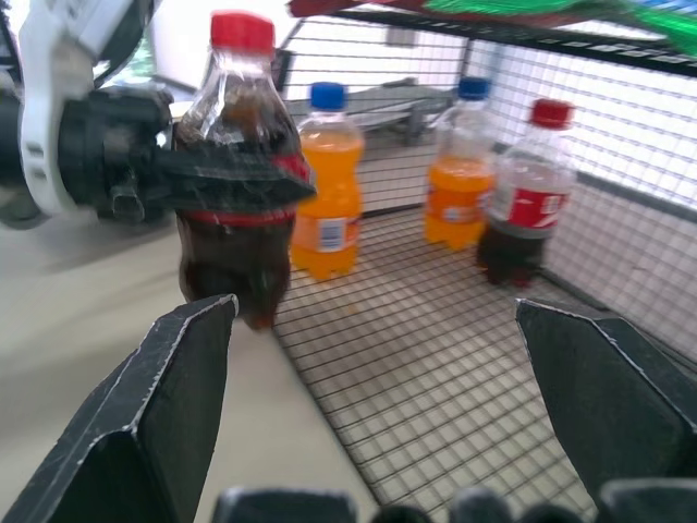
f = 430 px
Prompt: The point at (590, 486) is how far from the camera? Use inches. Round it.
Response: 3 in

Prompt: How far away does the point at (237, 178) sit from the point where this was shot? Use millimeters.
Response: 187 mm

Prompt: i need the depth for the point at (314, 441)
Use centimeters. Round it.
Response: 25 cm

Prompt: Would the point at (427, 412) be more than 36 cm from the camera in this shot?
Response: nope

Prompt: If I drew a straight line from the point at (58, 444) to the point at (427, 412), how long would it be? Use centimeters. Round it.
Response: 24 cm

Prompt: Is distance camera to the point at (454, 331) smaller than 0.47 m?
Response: yep

